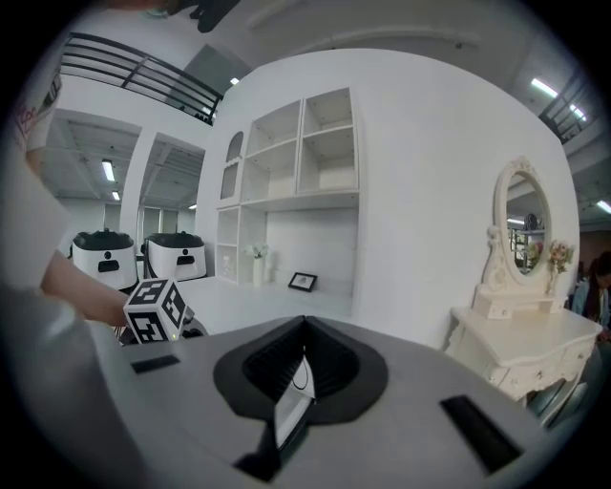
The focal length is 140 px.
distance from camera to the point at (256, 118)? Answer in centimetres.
77.8
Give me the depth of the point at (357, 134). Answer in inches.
19.9
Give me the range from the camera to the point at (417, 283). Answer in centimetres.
61.4
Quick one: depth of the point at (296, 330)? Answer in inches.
3.7
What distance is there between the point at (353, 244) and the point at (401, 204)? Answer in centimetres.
32.9
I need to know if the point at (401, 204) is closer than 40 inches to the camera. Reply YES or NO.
YES
